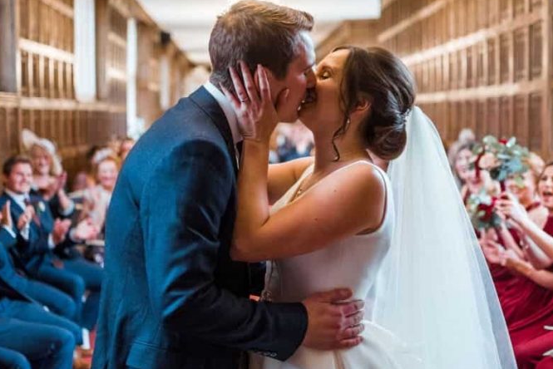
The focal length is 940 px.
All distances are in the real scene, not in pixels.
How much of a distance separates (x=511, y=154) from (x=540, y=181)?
38 centimetres

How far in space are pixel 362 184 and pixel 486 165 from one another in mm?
3192

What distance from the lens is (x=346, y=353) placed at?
227 cm

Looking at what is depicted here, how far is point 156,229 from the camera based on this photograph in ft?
6.62

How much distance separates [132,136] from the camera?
13020 millimetres

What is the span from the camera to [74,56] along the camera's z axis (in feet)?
35.4

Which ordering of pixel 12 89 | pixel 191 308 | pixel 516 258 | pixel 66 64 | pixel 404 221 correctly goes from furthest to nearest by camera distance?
pixel 66 64
pixel 12 89
pixel 516 258
pixel 404 221
pixel 191 308

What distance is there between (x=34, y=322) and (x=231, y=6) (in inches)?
118

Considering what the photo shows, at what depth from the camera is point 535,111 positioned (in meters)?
6.71

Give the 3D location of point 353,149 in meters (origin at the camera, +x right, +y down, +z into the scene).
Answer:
(0.19, -0.09, 2.32)

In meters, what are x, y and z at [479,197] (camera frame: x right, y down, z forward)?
(1.11, 0.07, 5.17)

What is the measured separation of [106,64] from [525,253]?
9.02 metres

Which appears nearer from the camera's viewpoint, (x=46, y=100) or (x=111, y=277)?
(x=111, y=277)

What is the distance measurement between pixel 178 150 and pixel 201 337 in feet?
1.35

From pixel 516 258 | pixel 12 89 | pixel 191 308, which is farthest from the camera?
pixel 12 89

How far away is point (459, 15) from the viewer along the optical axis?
9.29 meters

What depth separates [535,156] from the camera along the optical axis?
18.8ft

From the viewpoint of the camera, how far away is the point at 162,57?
23.7 metres

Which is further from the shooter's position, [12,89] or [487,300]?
[12,89]

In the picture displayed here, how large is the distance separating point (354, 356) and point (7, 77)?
6199mm

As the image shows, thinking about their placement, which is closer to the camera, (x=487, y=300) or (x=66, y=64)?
(x=487, y=300)

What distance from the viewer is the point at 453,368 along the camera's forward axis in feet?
8.37

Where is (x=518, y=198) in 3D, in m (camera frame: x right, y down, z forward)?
(1.39, 0.08, 5.43)
